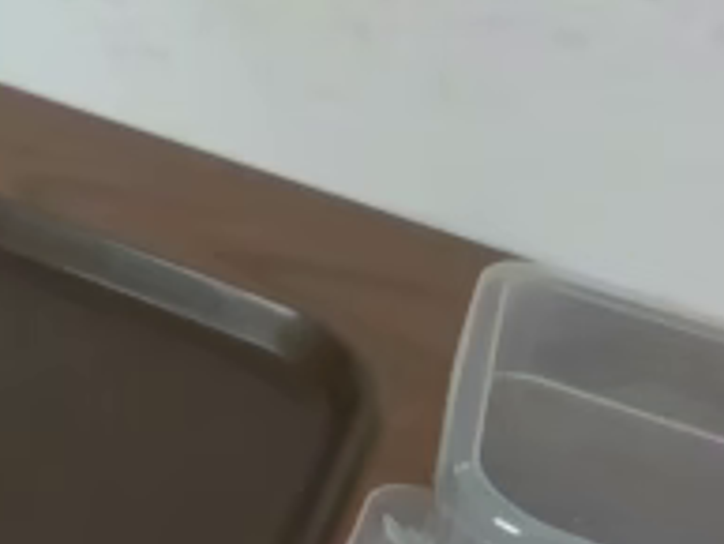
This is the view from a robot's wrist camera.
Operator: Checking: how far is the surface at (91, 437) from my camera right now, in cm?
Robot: around 39 cm
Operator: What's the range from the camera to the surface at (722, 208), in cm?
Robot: around 61 cm
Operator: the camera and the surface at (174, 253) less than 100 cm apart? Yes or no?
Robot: yes
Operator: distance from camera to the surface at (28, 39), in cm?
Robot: around 63 cm
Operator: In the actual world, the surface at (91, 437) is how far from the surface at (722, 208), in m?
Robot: around 0.34 m
